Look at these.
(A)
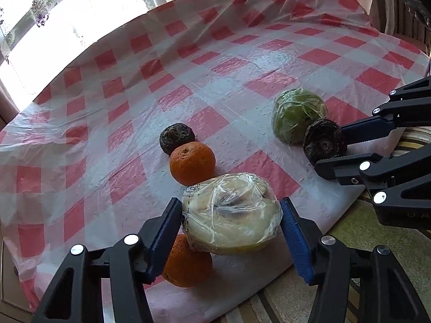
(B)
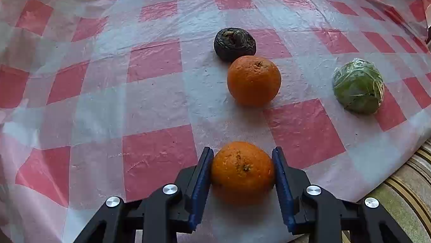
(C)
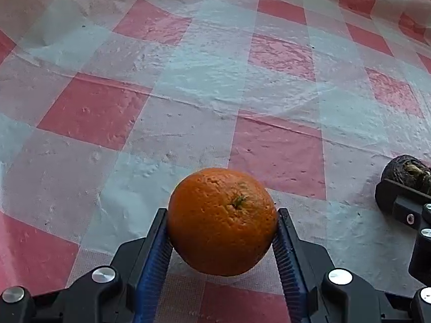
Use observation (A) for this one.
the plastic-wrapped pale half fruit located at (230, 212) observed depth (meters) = 0.11
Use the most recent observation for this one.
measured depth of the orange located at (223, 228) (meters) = 0.10
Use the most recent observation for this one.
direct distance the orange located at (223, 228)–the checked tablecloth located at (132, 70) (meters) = 0.15
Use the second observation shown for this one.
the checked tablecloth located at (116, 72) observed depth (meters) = 0.16
